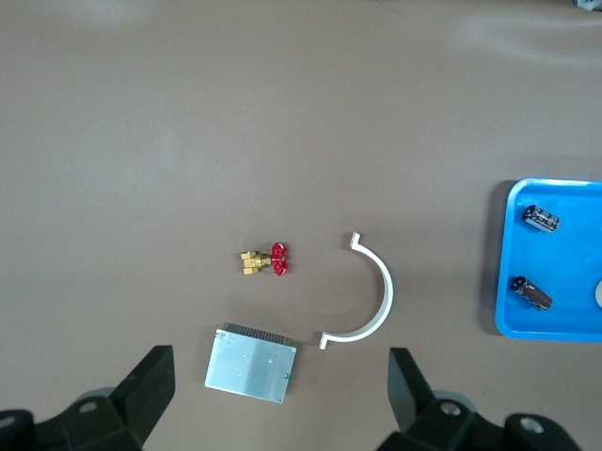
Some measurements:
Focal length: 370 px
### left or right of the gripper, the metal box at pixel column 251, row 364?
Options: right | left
left

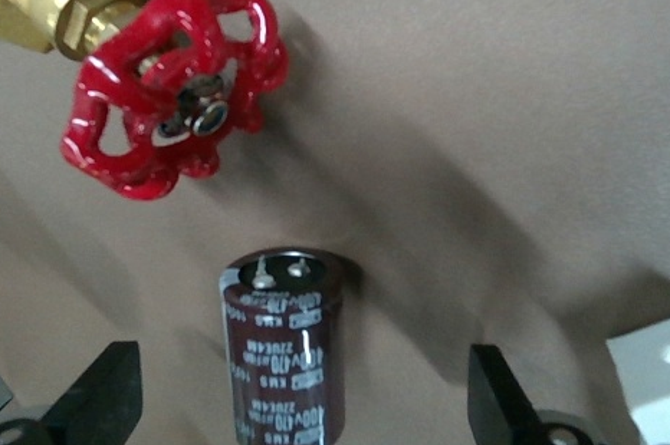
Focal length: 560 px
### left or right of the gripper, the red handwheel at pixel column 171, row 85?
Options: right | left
left

